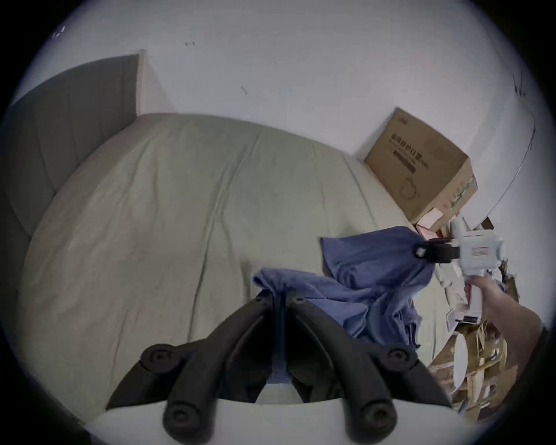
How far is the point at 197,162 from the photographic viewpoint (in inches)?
16.42

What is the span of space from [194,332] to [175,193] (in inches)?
11.30

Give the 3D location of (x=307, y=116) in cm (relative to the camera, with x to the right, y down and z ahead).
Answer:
(16.7, -60.9, 80.1)

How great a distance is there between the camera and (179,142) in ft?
1.514

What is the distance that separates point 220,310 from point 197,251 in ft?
0.361

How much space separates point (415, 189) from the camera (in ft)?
2.247

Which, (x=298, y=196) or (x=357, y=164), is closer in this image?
(x=298, y=196)

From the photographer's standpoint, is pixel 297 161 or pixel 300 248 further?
pixel 297 161

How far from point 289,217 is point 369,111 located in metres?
0.961

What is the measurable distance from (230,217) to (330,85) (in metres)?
0.887

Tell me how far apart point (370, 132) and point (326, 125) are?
34.0 centimetres

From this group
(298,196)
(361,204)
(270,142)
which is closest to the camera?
(298,196)

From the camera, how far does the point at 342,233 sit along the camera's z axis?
0.419 m

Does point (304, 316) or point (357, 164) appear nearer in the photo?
point (304, 316)

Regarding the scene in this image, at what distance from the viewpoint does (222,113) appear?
723 millimetres

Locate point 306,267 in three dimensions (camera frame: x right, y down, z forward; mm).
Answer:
(57, 88, 318)

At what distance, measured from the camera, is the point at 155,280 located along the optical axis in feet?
0.674

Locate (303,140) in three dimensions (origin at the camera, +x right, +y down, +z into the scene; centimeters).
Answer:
(13.6, -45.3, 82.9)

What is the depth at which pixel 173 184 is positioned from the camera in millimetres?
338

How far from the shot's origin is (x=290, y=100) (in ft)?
2.364

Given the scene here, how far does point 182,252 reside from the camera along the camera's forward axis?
25.3cm

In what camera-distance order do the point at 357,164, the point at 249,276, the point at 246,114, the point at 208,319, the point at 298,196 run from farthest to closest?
the point at 357,164
the point at 246,114
the point at 298,196
the point at 249,276
the point at 208,319

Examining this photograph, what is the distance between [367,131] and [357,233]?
2.863 feet
